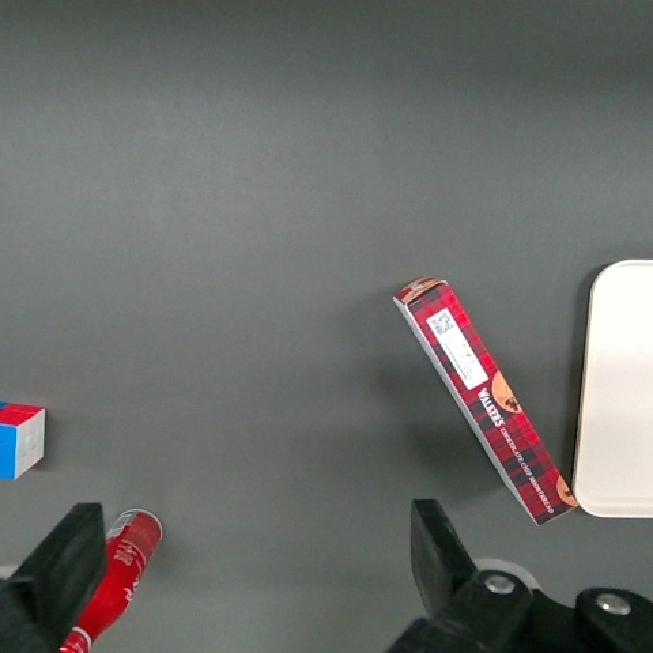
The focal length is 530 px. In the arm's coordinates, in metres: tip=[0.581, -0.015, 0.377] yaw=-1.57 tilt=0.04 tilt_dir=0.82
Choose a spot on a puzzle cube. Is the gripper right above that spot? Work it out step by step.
Puzzle cube: pixel (3, 440)
Spot straight below the gripper: (290, 335)
Gap right in the image ≈ -0.262 m
Gap up in the image ≈ -0.084 m
Image right, in the arm's axes = (cos(yaw), sin(yaw)) = (cos(-1.57), sin(-1.57)) = (0.001, -1.000)
Image up, in the arm's axes = (-sin(yaw), cos(yaw)) = (1.000, 0.001)
Move = gap right × image right + gap up × image up = -0.262 × (0.001, -1.000) + (-0.084) × (1.000, 0.001) = (-0.084, 0.262) m
Target = tip + move = (0.581, -0.015) + (-0.084, 0.262) = (0.497, 0.247) m
Distance to move = √((-0.084)² + 0.262²) = 0.275 m
Lined up (within 0.02 m)? 0.275 ≥ 0.02, so no
